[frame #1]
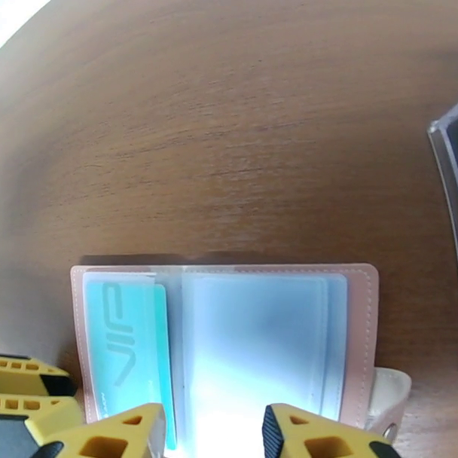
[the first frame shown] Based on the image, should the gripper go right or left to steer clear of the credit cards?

Right

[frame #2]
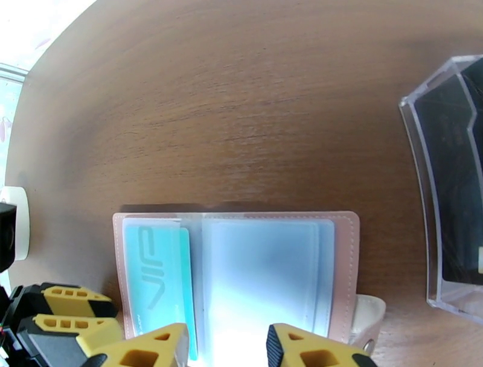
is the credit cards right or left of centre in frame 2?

Left

